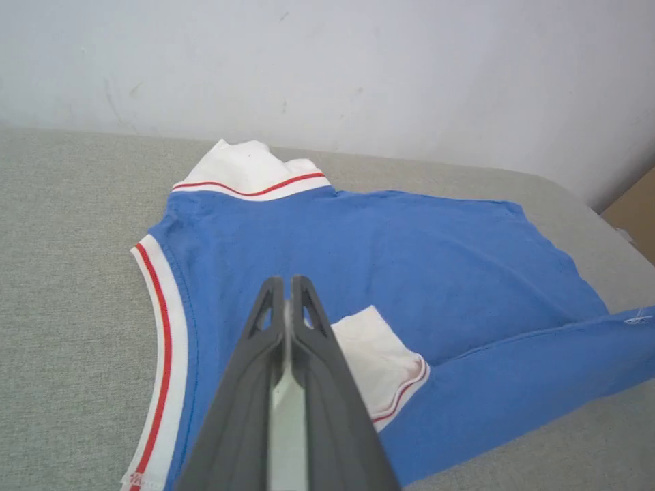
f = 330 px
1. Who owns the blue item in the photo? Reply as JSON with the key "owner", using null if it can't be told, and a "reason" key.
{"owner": null, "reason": "The photo can't show who owns it."}
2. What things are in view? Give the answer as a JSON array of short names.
["blue cloth item with white and red trim", "grey gripper fingers", "grey-beige surface", "pale wall", "brown object at the right edge"]
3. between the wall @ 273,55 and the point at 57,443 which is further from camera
the wall @ 273,55
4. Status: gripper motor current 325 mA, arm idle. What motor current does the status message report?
The reported gripper motor current is 325 mA.
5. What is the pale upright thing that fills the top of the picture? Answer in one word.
Wall
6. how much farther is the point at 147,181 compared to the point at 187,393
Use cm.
roughly 13.0 cm
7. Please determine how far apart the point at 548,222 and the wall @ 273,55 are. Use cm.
roughly 49.2 cm
